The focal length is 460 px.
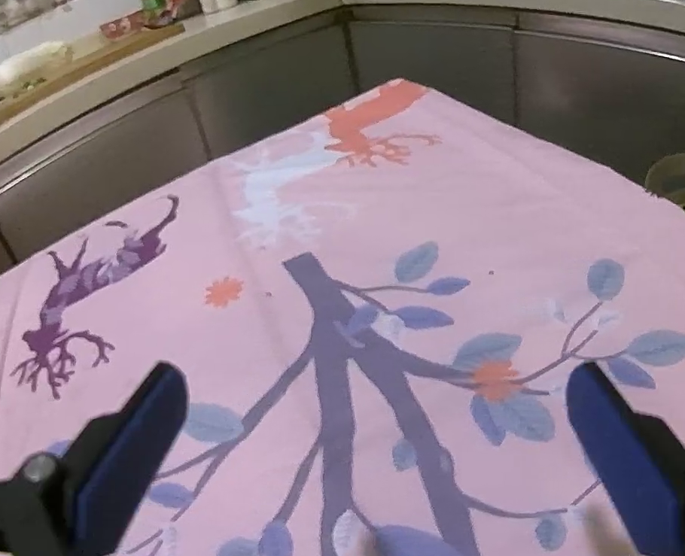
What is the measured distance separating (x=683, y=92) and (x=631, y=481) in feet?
2.11

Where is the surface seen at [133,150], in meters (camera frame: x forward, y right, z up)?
(0.672, -0.337, 0.198)

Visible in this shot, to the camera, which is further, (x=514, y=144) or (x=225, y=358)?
(x=514, y=144)

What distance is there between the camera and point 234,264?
363 millimetres

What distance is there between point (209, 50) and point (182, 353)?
1.924ft

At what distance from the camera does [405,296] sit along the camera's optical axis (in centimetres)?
30.4

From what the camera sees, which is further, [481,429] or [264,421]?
[264,421]

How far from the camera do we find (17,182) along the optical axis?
55.1 cm

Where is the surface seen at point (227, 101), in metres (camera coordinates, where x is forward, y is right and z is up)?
(0.762, -0.206, 0.308)

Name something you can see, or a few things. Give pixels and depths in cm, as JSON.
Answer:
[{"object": "pink flowered tablecloth", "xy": [293, 236], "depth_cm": 37.7}]

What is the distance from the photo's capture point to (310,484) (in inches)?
8.75

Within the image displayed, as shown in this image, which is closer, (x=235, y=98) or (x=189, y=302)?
(x=189, y=302)

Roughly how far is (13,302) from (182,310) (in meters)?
0.23

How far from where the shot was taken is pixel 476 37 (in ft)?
2.22

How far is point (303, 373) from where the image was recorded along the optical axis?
10.76 inches

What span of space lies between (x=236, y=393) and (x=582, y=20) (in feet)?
2.13

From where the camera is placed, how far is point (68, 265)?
42.3 cm

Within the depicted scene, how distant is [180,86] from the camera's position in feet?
2.26
